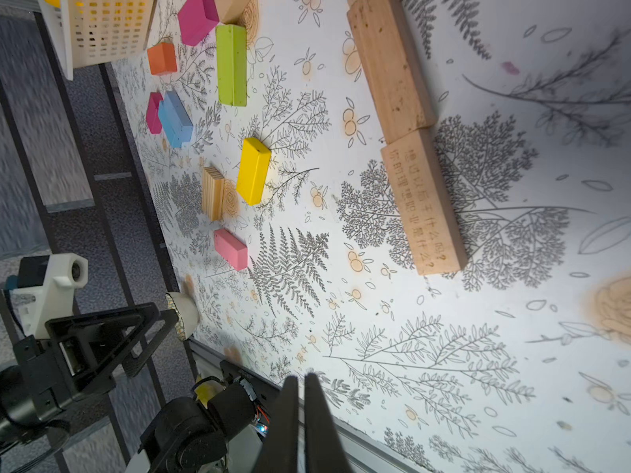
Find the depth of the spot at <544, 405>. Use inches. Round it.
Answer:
I'd estimate 6 inches.
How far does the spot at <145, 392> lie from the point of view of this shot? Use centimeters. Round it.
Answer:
About 58 centimeters from the camera.
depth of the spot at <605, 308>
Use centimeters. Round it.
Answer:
It's 12 centimeters away.
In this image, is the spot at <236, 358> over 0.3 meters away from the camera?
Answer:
Yes.
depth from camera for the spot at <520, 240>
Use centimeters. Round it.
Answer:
Close to 14 centimeters.
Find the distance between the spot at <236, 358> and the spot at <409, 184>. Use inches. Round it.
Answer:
I'd say 16 inches.
